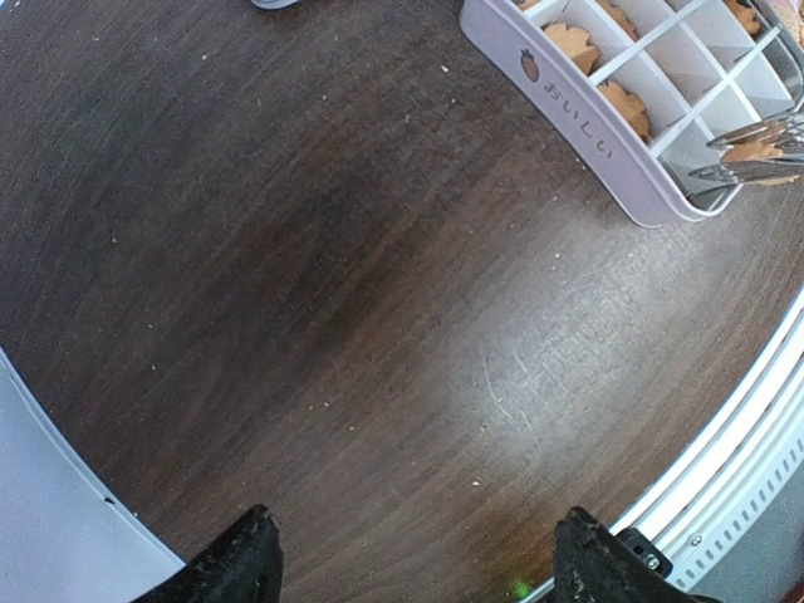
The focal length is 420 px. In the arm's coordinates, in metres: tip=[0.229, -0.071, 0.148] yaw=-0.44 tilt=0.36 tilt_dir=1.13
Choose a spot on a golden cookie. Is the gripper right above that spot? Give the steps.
Golden cookie: pixel (570, 38)
Going straight down, the gripper lands at: (418, 391)
Gap right in the picture: about 0.084 m
Gap up in the picture: about 0.195 m
Picture right, in the arm's axes = (cos(yaw), sin(yaw)) = (cos(-0.44), sin(-0.44)) = (0.905, -0.426)
Picture up, in the arm's axes = (-sin(yaw), cos(yaw)) = (0.426, 0.905)
Move = gap right * picture right + gap up * picture up = 0.084 * (0.905, -0.426) + 0.195 * (0.426, 0.905) = (0.159, 0.141) m
Target = tip + move = (0.229, -0.071) + (0.159, 0.141) = (0.388, 0.070) m
Distance to move = sqrt(0.159^2 + 0.141^2) = 0.213 m
Lined up (within 0.02 m)? 0.213 >= 0.02, so no
